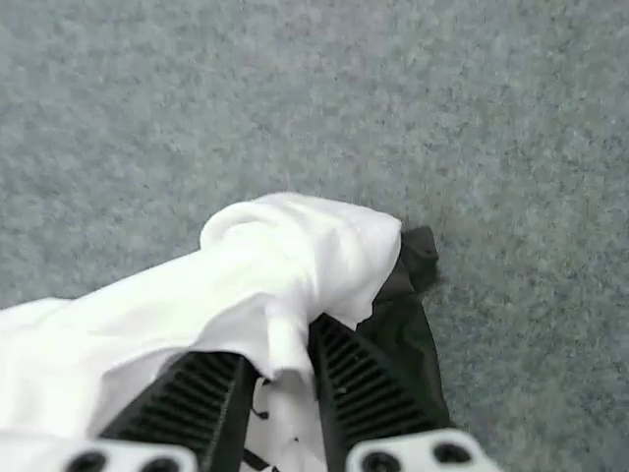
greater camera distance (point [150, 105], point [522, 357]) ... Point [150, 105].
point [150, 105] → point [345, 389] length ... 23.0 cm.
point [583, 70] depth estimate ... 25.8 cm.
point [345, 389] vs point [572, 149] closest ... Point [345, 389].
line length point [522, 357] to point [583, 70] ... 16.8 cm.
